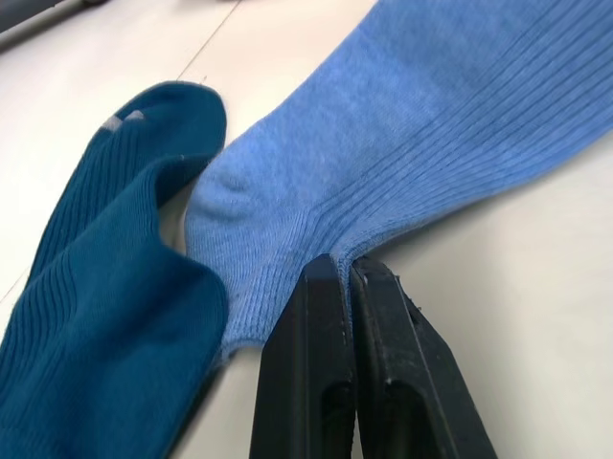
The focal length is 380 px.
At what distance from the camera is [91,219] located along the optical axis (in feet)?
0.49

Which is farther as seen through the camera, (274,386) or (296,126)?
(296,126)

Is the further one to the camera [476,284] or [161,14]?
[161,14]

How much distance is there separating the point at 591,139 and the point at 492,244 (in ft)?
0.12

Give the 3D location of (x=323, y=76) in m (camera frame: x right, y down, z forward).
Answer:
(0.006, -0.052, 0.129)

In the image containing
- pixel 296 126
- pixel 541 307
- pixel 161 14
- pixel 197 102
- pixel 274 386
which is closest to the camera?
pixel 274 386

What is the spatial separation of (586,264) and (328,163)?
74mm

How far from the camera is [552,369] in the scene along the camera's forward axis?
0.08 metres

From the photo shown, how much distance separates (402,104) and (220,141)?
92 mm

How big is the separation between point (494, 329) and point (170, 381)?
0.08 meters

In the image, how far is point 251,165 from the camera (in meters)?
0.13

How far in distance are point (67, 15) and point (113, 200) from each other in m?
0.43

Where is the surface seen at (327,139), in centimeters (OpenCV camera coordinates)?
(0.7, -2.9, 12.3)

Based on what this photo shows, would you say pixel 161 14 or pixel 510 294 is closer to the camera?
pixel 510 294

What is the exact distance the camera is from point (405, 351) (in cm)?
6.2

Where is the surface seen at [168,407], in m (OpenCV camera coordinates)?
(-0.035, 0.046, 0.097)

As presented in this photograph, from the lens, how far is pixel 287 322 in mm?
69

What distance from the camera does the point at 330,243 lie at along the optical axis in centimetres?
10.6

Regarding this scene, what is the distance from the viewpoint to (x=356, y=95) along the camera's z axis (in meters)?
0.12

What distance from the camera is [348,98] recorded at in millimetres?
123

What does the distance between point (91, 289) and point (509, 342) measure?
0.12 metres

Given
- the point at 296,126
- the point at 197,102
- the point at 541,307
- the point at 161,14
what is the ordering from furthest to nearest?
1. the point at 161,14
2. the point at 197,102
3. the point at 296,126
4. the point at 541,307

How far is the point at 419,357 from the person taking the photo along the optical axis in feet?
0.20
